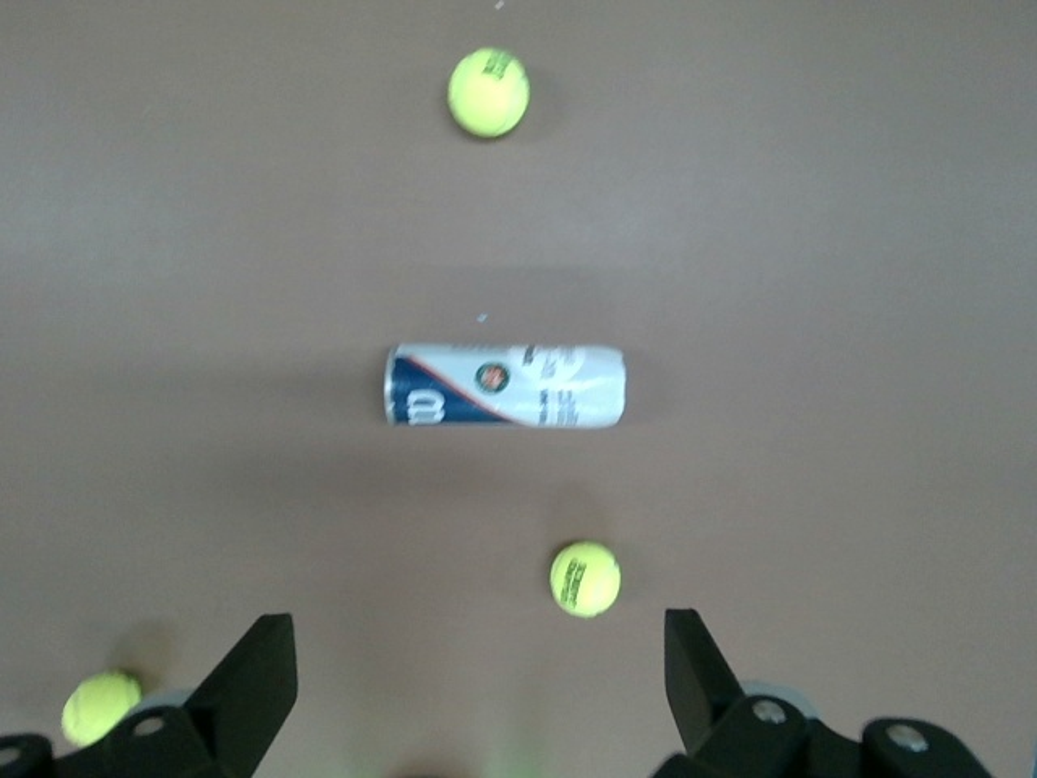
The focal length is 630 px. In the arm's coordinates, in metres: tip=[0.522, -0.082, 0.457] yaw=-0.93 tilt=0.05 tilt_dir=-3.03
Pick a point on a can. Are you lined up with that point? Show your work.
Can: at (535, 384)
Where the gripper would land: (516, 389)
Offset right in the picture: about 0.017 m
Offset up in the picture: about 0.004 m
Picture right, in the arm's axes = (cos(yaw), sin(yaw)) = (cos(-0.93), sin(-0.93)) = (0.598, -0.802)
Picture up, in the arm's axes = (-sin(yaw), cos(yaw)) = (0.802, 0.598)
Move = offset right * picture right + offset up * picture up = 0.017 * (0.598, -0.802) + 0.004 * (0.802, 0.598) = (0.013, -0.011) m
New position = tip + move = (0.522, -0.082) + (0.013, -0.011) = (0.535, -0.093) m
Length of the move = sqrt(0.013^2 + (-0.011)^2) = 0.017 m
Lined up (within 0.02 m)? 0.017 < 0.02, so yes
